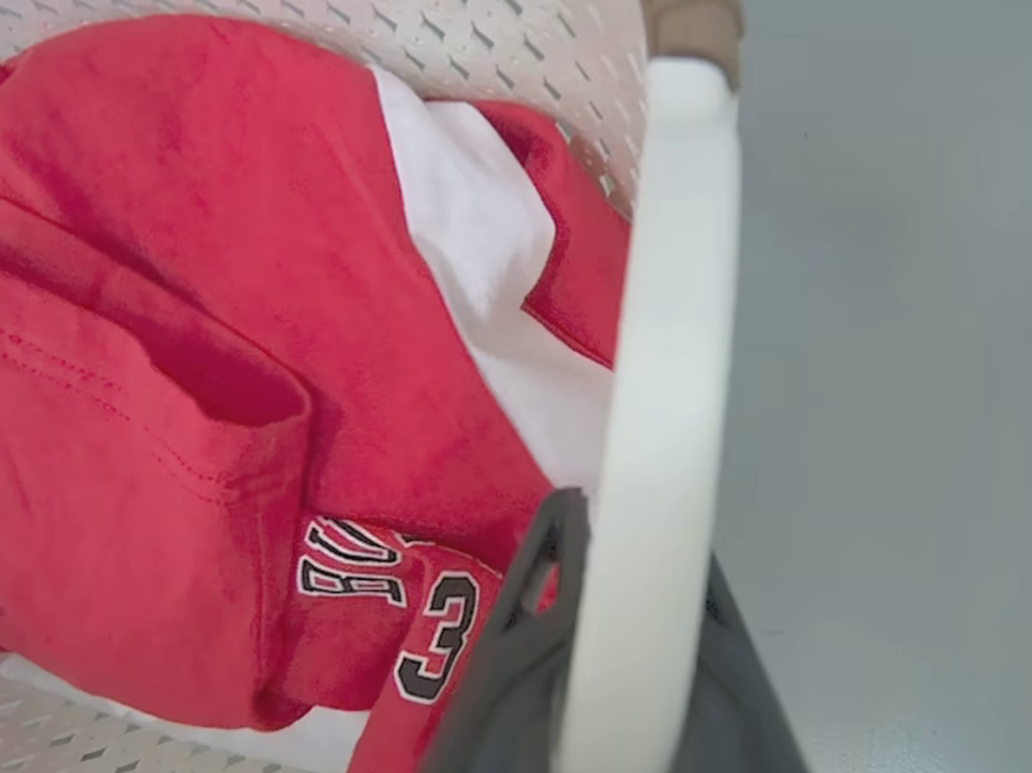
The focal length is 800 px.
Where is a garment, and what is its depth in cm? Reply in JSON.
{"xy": [197, 404], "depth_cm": 15.9}
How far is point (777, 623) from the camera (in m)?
0.225
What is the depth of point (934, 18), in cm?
22.2
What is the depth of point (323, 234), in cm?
17.1
